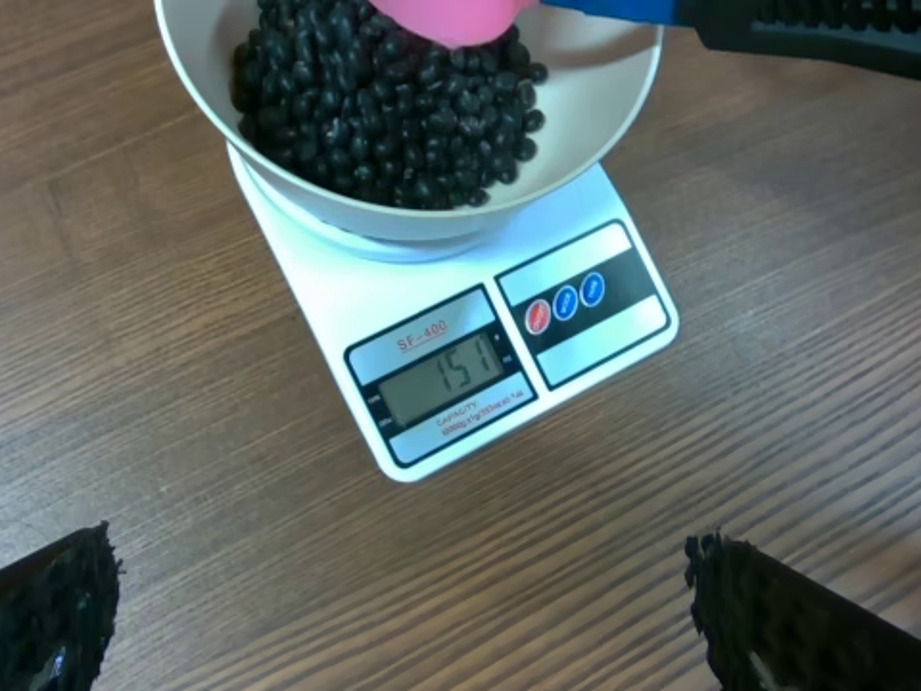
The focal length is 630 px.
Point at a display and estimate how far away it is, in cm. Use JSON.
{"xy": [463, 367], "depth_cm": 26.7}
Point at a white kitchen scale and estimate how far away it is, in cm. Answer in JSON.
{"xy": [471, 327], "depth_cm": 26.7}
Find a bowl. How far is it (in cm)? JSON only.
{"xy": [599, 54], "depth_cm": 24.2}
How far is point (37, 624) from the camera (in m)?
0.076
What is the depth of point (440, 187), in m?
0.245
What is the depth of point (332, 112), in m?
0.235
